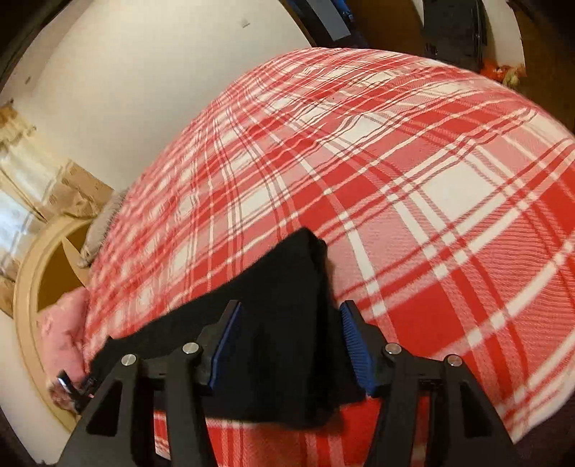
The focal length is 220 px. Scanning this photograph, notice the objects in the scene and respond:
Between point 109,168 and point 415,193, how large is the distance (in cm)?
238.0

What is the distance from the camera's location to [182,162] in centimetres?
67.3

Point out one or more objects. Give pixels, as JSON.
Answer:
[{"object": "pants", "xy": [288, 287]}]

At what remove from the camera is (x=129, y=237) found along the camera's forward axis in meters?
0.655

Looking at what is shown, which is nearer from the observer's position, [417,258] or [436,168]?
[417,258]

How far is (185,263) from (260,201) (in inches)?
6.23

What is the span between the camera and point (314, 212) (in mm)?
199

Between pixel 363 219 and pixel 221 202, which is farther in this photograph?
pixel 221 202

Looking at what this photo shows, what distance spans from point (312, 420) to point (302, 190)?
0.213 metres

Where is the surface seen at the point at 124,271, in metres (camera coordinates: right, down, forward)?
(-0.502, 0.075, 0.538)

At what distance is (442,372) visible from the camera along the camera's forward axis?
0.057m

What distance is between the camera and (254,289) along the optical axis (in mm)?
172

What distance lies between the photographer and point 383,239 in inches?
5.32

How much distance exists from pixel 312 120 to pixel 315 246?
0.283m

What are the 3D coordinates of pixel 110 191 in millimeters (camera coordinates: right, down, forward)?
(-1653, -512, 1511)

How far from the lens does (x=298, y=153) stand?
0.971ft

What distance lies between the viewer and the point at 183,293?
0.281 m
